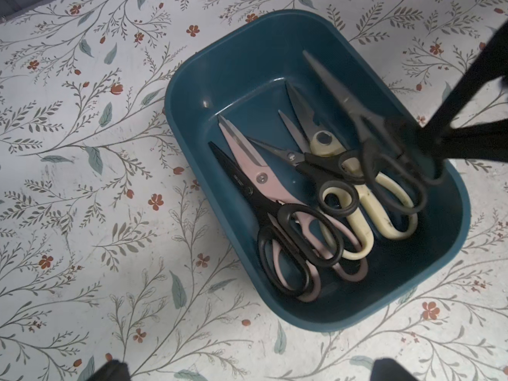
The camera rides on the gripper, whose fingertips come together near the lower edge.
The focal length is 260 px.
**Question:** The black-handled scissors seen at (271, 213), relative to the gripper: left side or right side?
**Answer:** right

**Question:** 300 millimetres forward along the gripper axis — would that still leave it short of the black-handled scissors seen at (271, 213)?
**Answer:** no

